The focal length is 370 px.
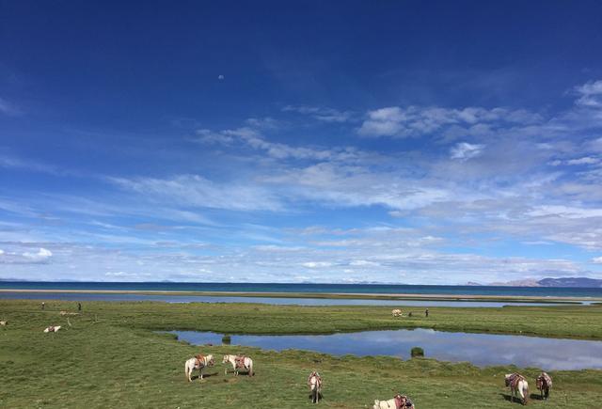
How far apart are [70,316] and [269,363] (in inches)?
1935

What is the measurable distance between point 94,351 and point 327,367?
23.0 meters

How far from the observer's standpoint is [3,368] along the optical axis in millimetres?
29469

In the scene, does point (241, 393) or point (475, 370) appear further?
point (475, 370)

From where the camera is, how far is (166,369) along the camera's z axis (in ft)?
98.5

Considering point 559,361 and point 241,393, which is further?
point 559,361

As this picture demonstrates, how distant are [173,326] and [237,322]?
10434 millimetres

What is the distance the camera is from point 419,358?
3809cm

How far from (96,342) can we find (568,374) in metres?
46.3

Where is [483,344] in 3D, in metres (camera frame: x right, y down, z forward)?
(23.56, 18.15, 48.09)

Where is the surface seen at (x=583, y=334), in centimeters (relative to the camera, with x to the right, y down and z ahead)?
(4242, 1948, 5575)

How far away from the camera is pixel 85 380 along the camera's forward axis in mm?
26844

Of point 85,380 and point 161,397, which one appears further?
point 85,380

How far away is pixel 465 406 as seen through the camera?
22.0 metres

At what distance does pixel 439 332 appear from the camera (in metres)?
58.7

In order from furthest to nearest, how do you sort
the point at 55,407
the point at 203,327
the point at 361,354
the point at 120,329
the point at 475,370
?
the point at 203,327
the point at 120,329
the point at 361,354
the point at 475,370
the point at 55,407

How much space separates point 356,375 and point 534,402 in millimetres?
12349

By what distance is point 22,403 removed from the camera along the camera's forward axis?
843 inches

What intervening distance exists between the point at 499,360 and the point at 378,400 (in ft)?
77.6

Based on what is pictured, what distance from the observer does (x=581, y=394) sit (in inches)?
1019

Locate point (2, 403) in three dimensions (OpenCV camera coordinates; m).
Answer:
(-17.30, 11.55, 21.52)

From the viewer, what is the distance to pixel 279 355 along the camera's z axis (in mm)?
38438

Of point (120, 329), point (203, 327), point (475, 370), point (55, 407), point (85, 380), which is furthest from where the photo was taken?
point (203, 327)
